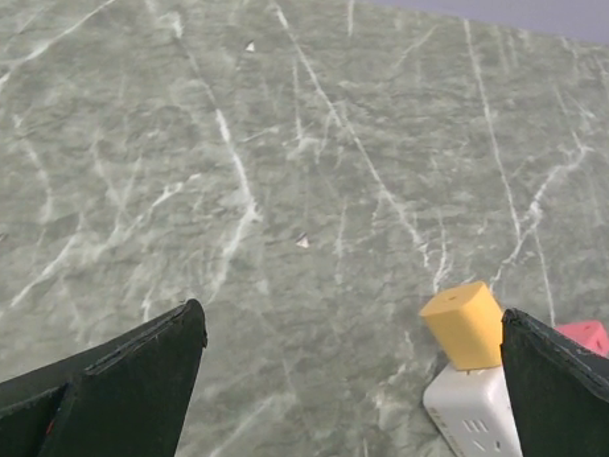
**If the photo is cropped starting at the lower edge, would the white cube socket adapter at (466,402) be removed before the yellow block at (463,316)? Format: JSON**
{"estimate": "yes"}

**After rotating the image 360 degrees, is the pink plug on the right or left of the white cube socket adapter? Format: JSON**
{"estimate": "right"}

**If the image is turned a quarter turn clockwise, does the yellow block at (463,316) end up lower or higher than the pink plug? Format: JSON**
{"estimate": "higher"}

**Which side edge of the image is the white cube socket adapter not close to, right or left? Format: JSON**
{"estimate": "left"}

